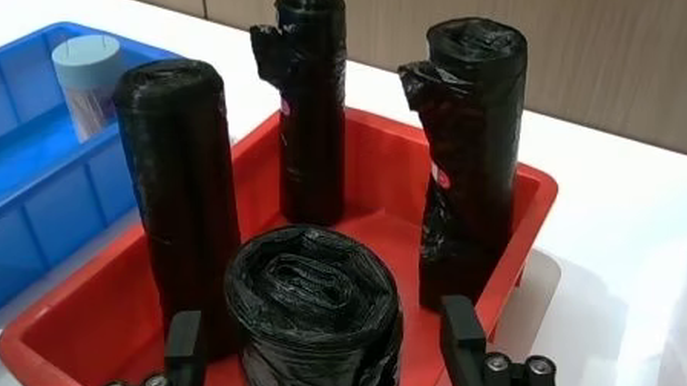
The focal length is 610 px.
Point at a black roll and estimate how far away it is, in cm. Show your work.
Pixel: (312, 340)
Endpoints: (241, 343), (403, 327)
Apparent size = √((403 − 241)² + (343 − 327)²) = 163 px
Actual size ≈ 4.1 cm
Distance from the camera = focal length × actual size ÷ apparent size = 610 × 4.1 ÷ 163 = 15.3 cm
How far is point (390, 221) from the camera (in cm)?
40.6
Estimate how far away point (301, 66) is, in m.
0.334
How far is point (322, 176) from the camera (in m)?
0.381
